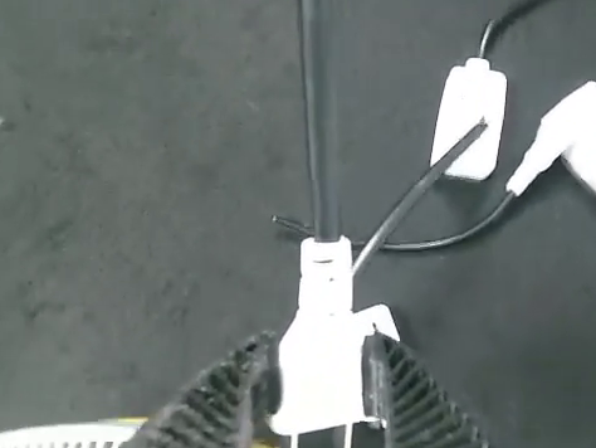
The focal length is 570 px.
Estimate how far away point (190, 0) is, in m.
0.292
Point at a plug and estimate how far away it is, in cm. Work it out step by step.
Location: (475, 88)
Edges: (460, 177), (480, 58)
Size in pixels = sqrt((480 - 460)^2 + (177 - 58)^2) = 121 px
True size ≈ 6.1 cm
Depth = focal length * true size / size in pixels = 570 * 6.1 / 121 = 28.7 cm
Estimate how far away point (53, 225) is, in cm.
28.2
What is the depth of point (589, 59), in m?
0.293
